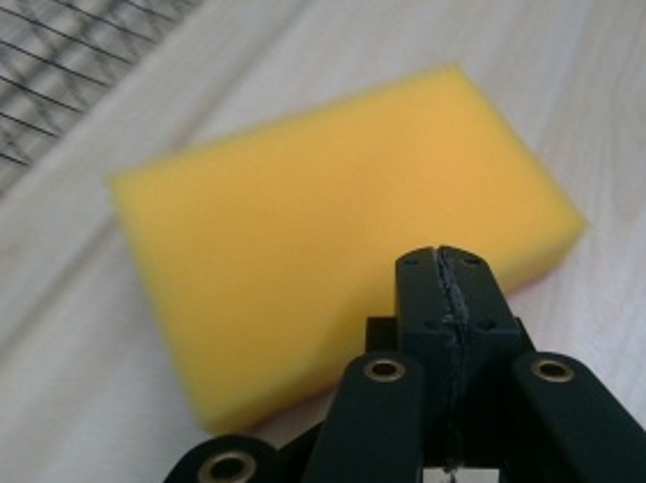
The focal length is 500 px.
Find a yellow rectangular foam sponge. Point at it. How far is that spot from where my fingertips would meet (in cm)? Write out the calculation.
Where the fingertips would meet: pixel (438, 284), depth ≈ 11.2 cm
Yellow rectangular foam sponge: pixel (272, 217), depth ≈ 13.0 cm
Forward = object depth − fingertip depth = 13.0 − 11.2 = 1.8 cm
Right of the fingertips ≈ -4.2 cm
Down from the fingertips ≈ -1.6 cm
Total distance = √(forward² + right² + down²) = √(1.8² + (-4.2)² + (-1.6)²) = 4.8 cm
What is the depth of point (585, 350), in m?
0.148
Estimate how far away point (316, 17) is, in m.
0.205
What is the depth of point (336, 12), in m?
0.207
